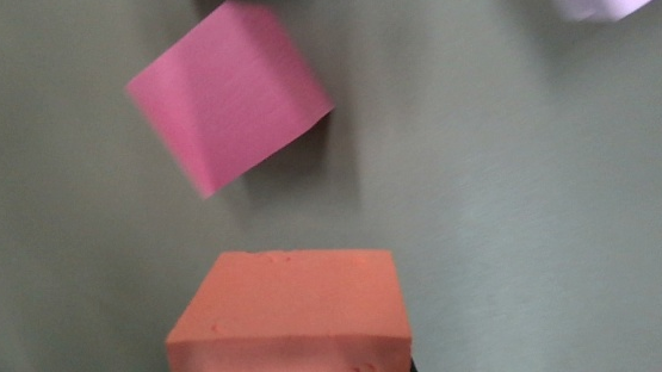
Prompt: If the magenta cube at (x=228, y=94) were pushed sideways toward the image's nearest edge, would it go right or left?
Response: left

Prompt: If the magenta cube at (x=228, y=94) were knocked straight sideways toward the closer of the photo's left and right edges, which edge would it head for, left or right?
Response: left

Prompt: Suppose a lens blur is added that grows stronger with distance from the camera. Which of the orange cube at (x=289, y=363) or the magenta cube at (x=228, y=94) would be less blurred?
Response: the orange cube

